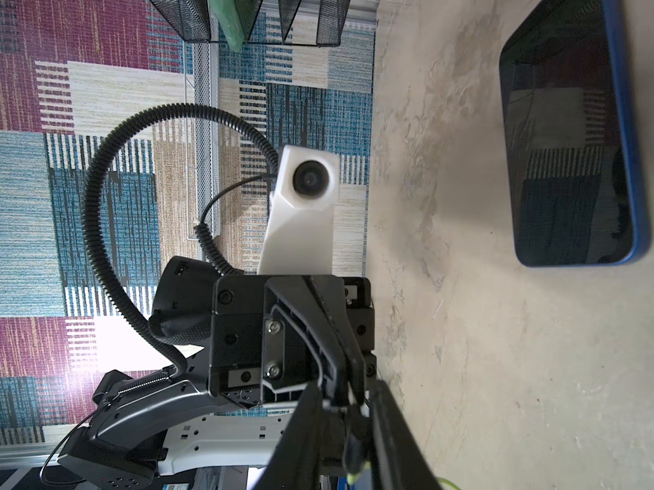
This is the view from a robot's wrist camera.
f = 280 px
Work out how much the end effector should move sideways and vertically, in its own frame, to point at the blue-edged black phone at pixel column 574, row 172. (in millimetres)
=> 125 right, 53 up
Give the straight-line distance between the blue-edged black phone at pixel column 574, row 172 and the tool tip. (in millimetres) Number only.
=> 163
